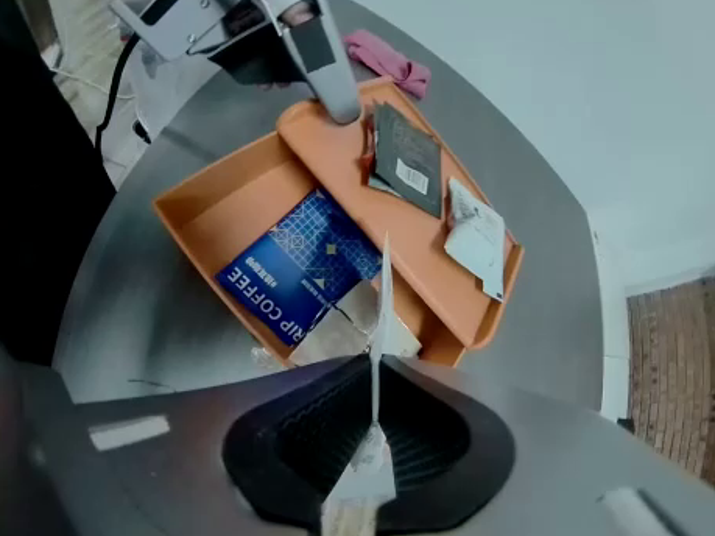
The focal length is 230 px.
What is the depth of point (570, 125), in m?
0.53
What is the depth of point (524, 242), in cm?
41.2
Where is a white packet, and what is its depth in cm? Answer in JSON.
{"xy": [475, 229], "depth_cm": 18.8}
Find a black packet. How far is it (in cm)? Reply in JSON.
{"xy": [405, 159], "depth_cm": 18.6}
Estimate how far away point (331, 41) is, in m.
0.11
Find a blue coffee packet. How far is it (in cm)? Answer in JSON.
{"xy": [293, 265], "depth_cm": 18.4}
